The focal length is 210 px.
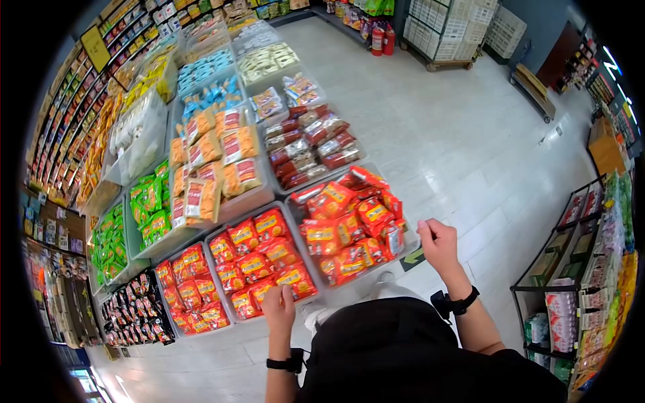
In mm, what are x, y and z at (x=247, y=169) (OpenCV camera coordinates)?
(-202, -80, 457)

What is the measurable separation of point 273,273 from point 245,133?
39.2 cm

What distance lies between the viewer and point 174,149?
18.88 inches

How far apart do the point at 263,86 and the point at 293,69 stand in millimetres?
162

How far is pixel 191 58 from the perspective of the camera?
75.6cm

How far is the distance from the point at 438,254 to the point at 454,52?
300.3 centimetres

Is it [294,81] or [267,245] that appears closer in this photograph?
[267,245]

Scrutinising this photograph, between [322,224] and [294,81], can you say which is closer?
[322,224]

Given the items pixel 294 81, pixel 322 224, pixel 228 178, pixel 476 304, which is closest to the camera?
pixel 476 304

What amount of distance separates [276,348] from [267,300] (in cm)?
12.3

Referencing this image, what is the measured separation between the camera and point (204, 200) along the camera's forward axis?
416 millimetres

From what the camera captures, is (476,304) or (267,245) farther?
(267,245)

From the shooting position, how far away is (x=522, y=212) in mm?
1528

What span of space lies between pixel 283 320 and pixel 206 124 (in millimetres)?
543

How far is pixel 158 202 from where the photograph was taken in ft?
1.508

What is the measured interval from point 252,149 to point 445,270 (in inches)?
19.81

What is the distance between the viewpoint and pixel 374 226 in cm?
54.7

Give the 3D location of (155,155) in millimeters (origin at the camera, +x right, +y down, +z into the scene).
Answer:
(-605, -162, 492)

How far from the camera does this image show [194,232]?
57.2 cm

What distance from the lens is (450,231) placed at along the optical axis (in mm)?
347

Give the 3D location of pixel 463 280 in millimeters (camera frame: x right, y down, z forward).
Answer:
(259, 153, 330)

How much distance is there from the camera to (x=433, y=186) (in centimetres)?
163.3

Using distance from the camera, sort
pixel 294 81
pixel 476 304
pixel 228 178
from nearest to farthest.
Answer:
pixel 476 304 → pixel 228 178 → pixel 294 81
